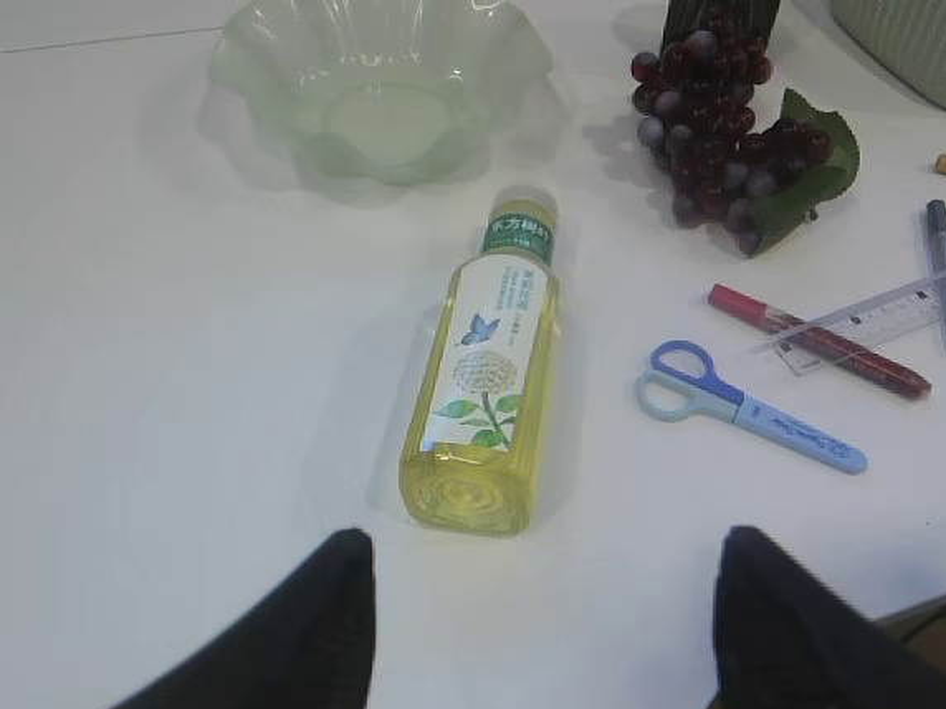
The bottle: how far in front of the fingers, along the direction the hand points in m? 0.217
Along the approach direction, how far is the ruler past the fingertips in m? 0.351
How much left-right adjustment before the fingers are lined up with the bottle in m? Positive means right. -0.025
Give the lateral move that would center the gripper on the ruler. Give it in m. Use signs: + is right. +0.199
